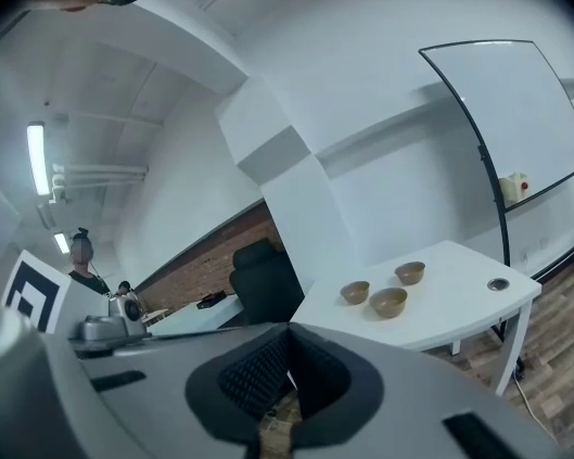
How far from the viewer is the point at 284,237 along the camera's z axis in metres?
1.006

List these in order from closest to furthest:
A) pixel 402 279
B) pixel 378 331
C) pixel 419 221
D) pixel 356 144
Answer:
pixel 378 331
pixel 402 279
pixel 419 221
pixel 356 144

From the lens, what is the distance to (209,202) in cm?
132.0

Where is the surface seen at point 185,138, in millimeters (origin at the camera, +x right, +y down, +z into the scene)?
(-1020, -932, 1402)

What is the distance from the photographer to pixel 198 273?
1721 millimetres

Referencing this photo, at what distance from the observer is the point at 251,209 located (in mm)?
1293

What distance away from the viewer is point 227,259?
1.482 m

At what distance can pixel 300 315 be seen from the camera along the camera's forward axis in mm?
605

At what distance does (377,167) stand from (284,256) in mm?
833

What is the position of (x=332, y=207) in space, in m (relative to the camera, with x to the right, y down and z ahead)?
(0.246, -0.119, 0.864)

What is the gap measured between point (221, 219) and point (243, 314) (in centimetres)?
84.1

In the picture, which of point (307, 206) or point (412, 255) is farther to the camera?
point (307, 206)

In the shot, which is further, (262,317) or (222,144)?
(222,144)

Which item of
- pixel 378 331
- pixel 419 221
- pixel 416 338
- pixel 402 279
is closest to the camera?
pixel 416 338

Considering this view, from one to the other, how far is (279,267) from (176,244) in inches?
51.03

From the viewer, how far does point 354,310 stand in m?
0.484

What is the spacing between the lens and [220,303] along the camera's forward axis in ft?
4.280

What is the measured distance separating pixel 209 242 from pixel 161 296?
6.423 feet

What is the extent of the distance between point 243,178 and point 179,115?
1.254 m

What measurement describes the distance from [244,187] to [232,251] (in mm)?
605

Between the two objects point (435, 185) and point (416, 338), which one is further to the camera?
point (435, 185)

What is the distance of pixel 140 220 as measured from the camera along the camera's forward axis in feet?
6.663

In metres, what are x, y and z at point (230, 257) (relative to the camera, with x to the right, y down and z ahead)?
(-0.527, 0.258, 1.462)
